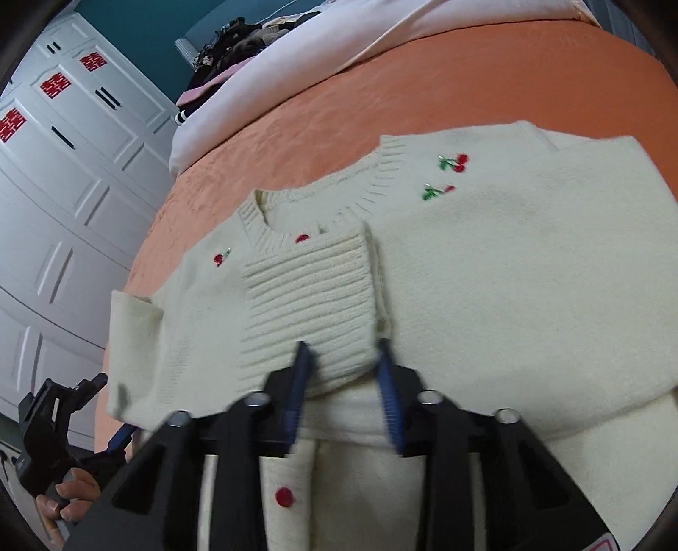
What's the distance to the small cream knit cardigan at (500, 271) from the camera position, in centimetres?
about 11.0cm

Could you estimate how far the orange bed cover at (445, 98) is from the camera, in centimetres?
about 22.4cm

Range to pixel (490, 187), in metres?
about 0.132m

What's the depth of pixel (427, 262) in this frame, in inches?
about 5.2in

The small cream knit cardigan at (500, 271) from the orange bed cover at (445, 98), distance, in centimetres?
about 23.8cm

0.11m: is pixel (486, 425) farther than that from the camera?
no

